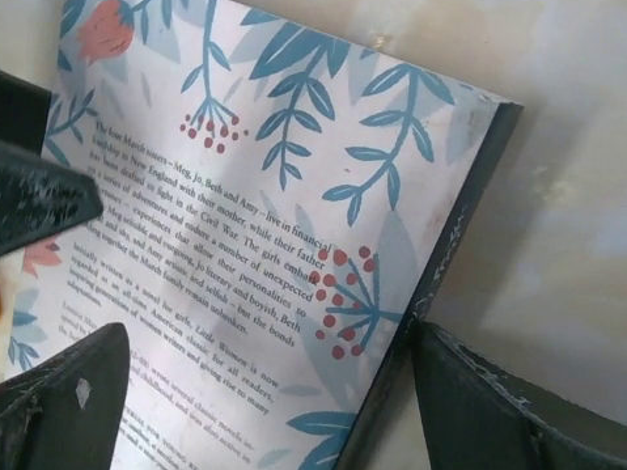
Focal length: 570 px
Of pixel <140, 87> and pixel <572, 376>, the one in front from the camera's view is pixel <572, 376>.
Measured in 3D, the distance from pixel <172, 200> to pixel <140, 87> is 0.03 m.
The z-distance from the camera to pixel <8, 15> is 0.23 m.
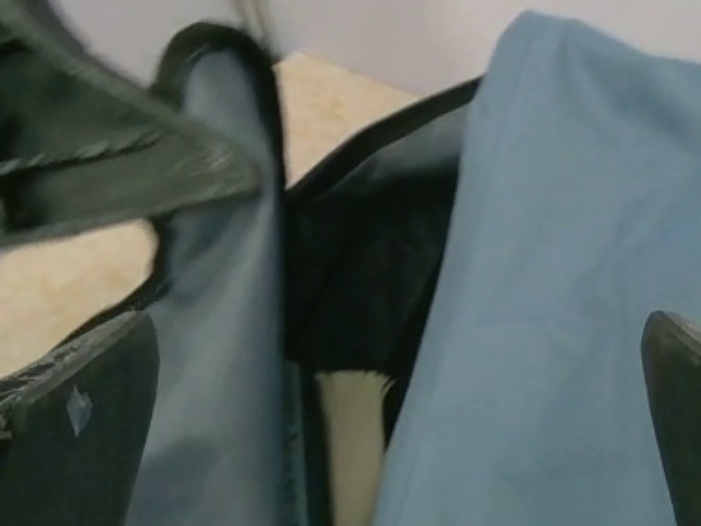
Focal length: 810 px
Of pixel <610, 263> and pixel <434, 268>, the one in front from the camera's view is pixel <610, 263>.
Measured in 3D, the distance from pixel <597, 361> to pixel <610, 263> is 0.03 m.
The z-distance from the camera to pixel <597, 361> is 0.24 m.
